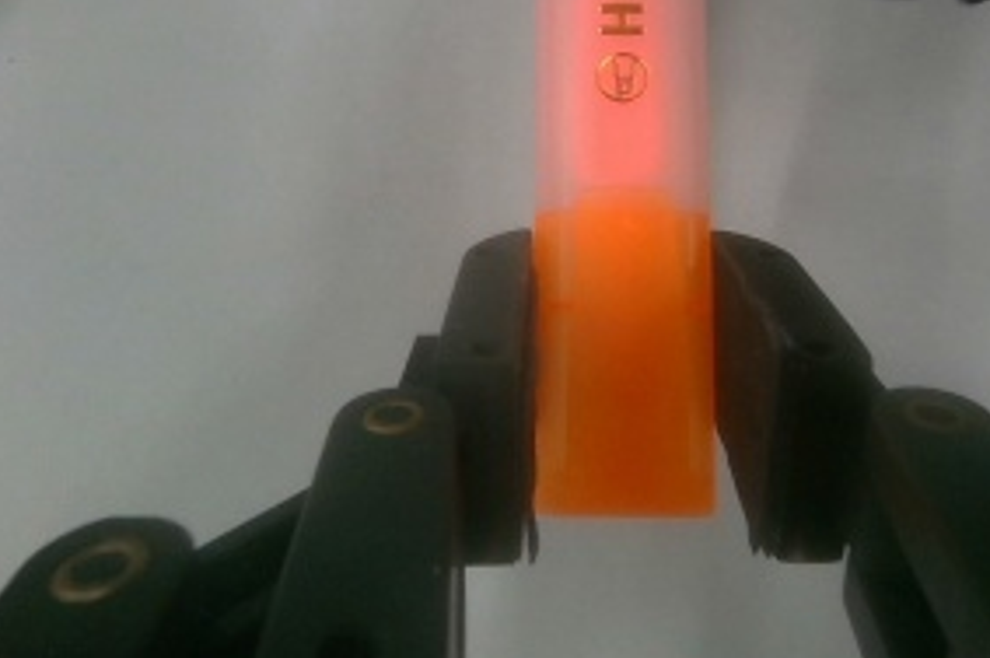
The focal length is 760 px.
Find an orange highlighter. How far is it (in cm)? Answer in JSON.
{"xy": [624, 379], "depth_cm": 7.9}
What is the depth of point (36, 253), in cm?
15.6
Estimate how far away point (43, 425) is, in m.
0.147
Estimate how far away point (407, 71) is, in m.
0.174
